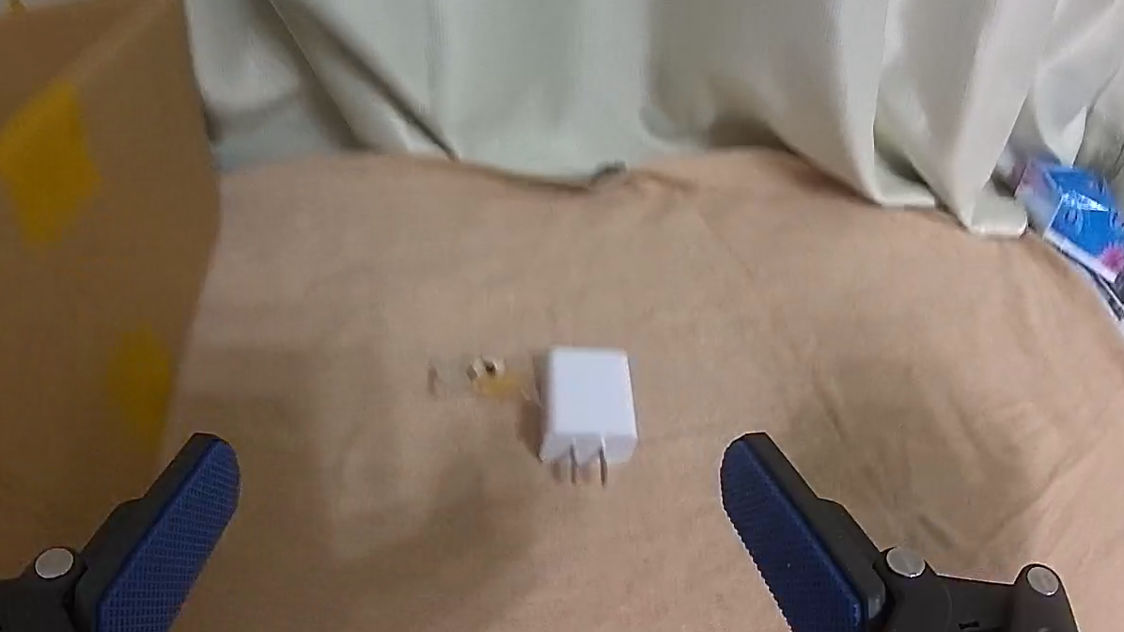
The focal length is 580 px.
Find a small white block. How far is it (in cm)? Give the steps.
Location: (590, 397)
Edges: (587, 464), (592, 348)
Apparent size = √((592 − 587)² + (464 − 348)²) = 116 px
Actual size ≈ 5.1 cm
Distance = focal length × actual size / apparent size = 580 × 5.1 / 116 = 25.5 cm
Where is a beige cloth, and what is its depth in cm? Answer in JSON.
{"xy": [418, 630], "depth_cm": 18.2}
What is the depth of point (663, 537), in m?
0.209
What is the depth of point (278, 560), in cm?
19.9
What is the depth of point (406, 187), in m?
0.385
